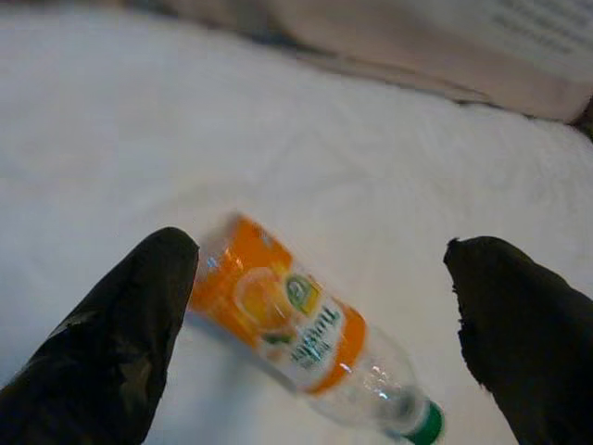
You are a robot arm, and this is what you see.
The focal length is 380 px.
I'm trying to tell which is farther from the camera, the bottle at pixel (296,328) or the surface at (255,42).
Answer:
the surface at (255,42)
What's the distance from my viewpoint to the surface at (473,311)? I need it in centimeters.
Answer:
8.9 cm
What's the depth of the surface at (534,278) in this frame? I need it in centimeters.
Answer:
7.4 cm
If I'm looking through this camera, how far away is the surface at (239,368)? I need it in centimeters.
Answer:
21.9 cm
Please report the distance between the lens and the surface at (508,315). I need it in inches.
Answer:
3.0 in
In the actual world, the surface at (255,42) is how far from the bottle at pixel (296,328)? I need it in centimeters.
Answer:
28.5 cm
